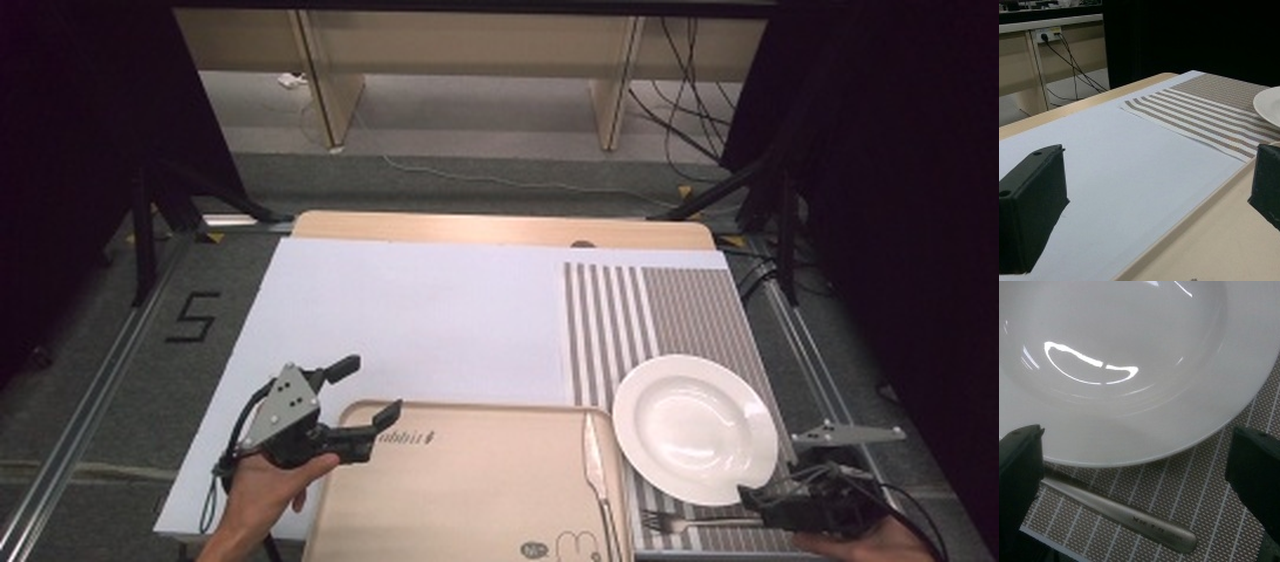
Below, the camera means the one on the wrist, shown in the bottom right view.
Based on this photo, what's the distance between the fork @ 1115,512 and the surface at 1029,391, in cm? Roughly 8.7 cm.
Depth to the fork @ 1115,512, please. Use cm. I'd estimate 14.6 cm.
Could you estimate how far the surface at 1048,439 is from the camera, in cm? 12.9 cm or so.
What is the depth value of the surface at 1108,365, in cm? 16.7 cm.
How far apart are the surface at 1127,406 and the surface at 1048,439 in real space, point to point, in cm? roughly 4.8 cm
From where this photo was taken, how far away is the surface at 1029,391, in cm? The depth is 14.5 cm.
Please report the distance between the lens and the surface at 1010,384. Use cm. It's roughly 14.2 cm from the lens.
